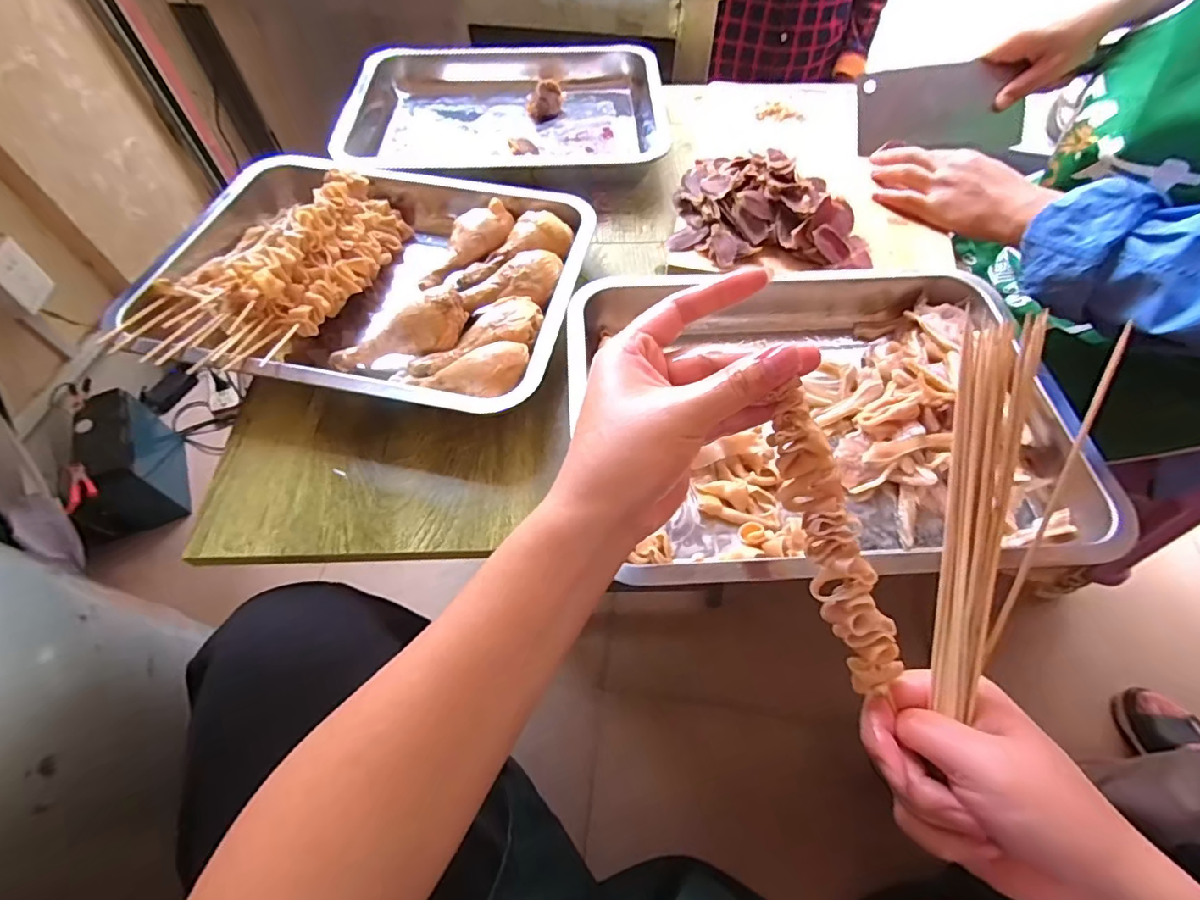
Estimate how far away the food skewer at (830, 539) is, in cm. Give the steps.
Opposite edges: (779, 404), (885, 695)
Real size ≈ 15.7 cm
Size in pixels = sqrt((885 - 779)^2 + (695 - 404)^2) = 310 px
Focal length ≈ 540 px
Distance from the camera = focal length * real size / size in pixels = 540 * 15.7 / 310 = 27.3 cm
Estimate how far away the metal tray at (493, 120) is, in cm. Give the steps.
Opposite edges: (330, 133), (669, 127)
Real size ≈ 40.2 cm
Size in pixels = sqrt((669 - 330)^2 + (133 - 127)^2) = 339 px
Distance from the camera = focal length * real size / size in pixels = 540 * 40.2 / 339 = 64.0 cm
